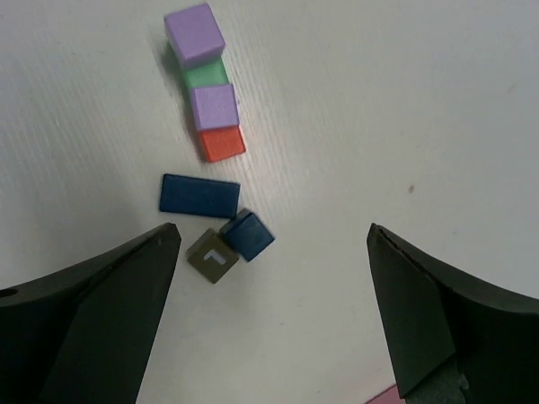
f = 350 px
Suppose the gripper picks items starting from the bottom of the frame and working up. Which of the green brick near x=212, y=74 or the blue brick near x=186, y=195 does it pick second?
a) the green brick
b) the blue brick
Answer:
a
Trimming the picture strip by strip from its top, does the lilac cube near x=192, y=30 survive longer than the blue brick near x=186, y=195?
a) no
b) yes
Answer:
a
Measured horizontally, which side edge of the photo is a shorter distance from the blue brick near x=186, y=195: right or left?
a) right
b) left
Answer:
b
